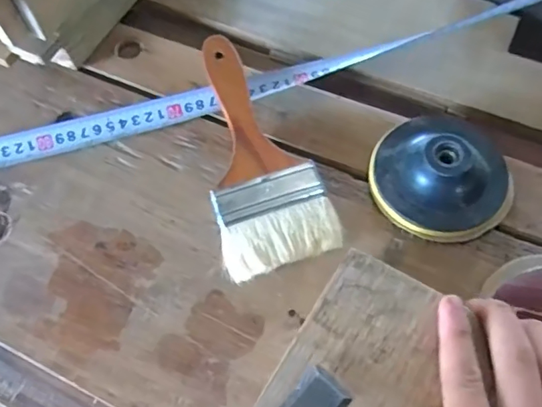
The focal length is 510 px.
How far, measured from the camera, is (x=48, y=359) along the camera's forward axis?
313 millimetres

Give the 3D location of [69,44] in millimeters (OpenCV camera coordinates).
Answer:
(-156, -123, 393)

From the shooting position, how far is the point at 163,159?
0.372 m

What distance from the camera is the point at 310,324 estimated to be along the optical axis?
0.273 meters

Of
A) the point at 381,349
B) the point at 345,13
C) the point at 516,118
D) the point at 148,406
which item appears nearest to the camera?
the point at 381,349

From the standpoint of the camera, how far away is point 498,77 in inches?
15.14

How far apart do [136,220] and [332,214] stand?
0.136m

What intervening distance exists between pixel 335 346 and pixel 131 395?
0.422ft

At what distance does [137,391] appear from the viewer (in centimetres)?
30.3

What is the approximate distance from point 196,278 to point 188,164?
8.8cm

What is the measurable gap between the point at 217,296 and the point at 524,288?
7.27 inches

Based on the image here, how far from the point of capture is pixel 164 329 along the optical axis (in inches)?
12.53

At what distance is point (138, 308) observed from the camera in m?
0.323

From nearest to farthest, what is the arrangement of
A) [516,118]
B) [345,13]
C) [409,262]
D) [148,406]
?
[148,406], [409,262], [516,118], [345,13]

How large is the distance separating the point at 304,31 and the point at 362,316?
0.874 feet

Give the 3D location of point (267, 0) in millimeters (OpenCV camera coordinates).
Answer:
(-3, -180, 449)

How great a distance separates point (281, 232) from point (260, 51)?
180 mm

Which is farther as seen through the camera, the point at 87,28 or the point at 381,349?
the point at 87,28

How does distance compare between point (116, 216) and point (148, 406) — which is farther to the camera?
point (116, 216)

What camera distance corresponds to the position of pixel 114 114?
0.384 meters

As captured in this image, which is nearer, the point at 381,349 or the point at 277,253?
the point at 381,349

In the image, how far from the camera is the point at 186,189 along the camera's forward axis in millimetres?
360

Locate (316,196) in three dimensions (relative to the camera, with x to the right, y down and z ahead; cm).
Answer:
(3.0, -0.5, 34.0)
